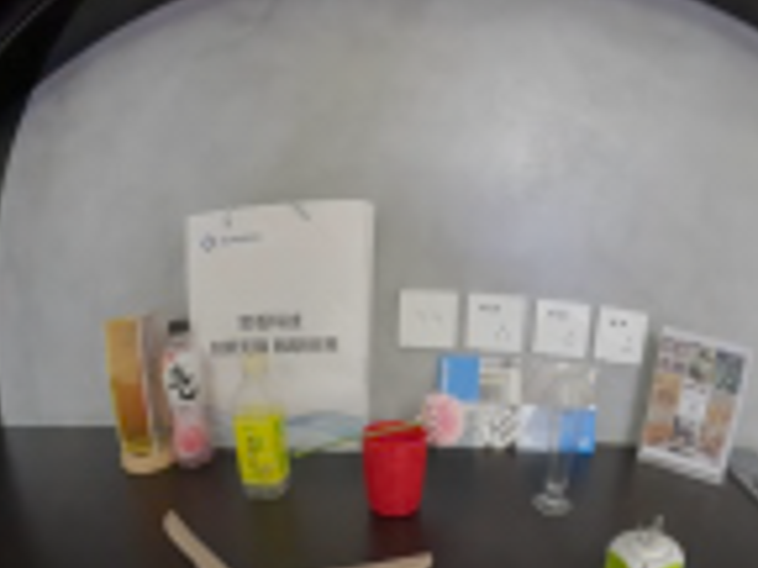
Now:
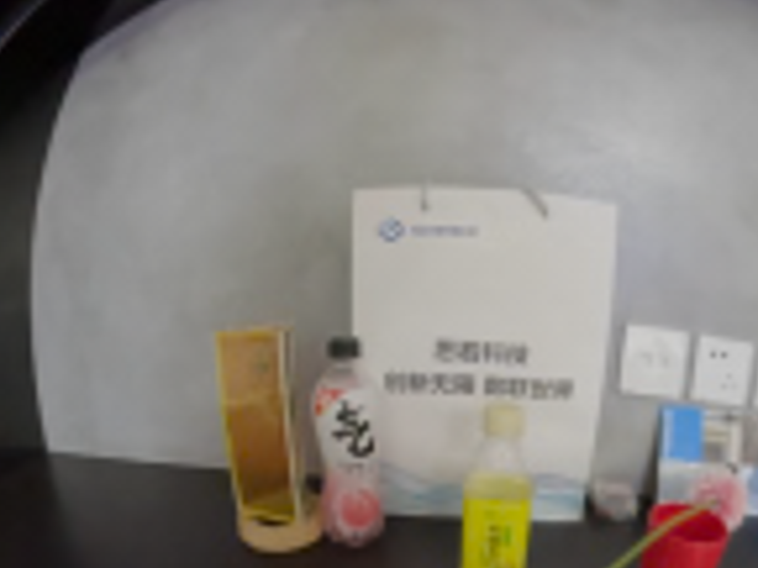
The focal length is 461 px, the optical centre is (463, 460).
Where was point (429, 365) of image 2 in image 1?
[236, 334]
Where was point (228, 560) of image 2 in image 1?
[113, 483]
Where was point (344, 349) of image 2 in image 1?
[179, 327]
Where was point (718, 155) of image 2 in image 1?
[494, 137]
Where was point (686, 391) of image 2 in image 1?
[460, 342]
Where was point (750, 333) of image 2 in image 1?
[525, 289]
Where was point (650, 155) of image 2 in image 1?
[426, 150]
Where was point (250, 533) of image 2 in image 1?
[127, 462]
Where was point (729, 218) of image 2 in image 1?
[500, 191]
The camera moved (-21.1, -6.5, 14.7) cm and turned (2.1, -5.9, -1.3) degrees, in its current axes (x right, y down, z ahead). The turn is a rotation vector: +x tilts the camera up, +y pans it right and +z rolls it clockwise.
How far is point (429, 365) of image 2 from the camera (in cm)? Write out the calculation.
Same point in image 1: (236, 334)
Lens distortion: too large to triangulate
Estimated depth ≈ 44.3 cm
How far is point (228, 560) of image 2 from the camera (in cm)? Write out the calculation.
Same point in image 1: (113, 483)
Lens distortion: too large to triangulate
Estimated depth ≈ 41.8 cm
